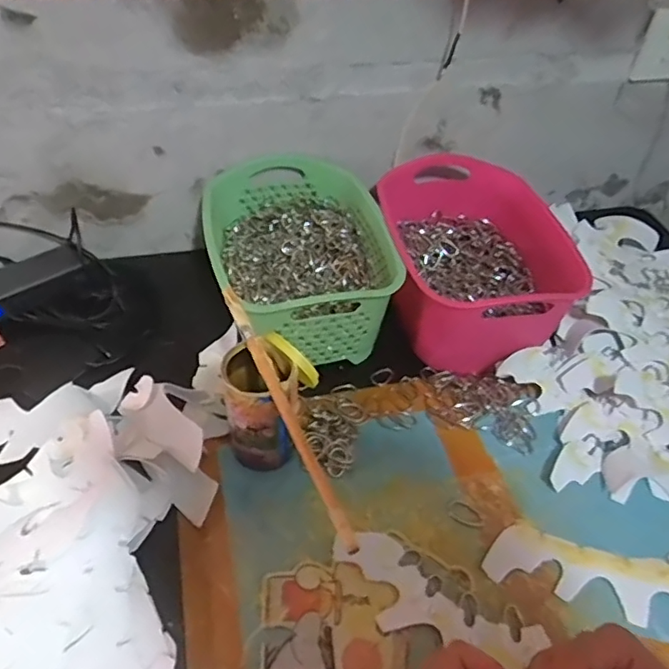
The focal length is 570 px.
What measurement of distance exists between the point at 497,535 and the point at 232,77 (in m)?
0.560

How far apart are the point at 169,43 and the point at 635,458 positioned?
2.112 ft

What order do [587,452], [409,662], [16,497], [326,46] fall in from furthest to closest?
[326,46]
[587,452]
[16,497]
[409,662]

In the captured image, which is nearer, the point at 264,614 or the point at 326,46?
the point at 264,614

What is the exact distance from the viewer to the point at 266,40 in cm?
62.6

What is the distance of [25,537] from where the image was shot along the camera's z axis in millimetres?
457

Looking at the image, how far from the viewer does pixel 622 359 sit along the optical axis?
25.05 inches

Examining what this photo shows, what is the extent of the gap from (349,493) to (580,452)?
243mm

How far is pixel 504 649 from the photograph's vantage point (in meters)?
0.450

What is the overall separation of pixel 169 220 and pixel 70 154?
0.453 ft

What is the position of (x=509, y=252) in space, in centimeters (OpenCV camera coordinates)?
(22.9, -10.7, 74.8)

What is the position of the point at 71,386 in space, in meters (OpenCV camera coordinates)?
(-0.268, 0.053, 0.582)

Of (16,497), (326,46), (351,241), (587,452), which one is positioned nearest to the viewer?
(16,497)

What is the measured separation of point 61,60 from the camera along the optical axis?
1.939ft

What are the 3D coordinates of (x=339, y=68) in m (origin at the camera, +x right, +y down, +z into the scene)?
(0.006, -0.314, 0.674)

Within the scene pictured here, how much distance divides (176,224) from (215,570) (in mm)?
454

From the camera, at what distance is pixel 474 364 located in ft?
2.142

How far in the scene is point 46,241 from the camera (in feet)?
2.402

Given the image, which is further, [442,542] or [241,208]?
[241,208]

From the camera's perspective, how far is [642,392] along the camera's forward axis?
0.601 metres

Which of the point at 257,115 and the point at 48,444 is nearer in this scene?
the point at 48,444

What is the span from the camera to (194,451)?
518 millimetres

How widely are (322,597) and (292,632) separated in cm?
3.6
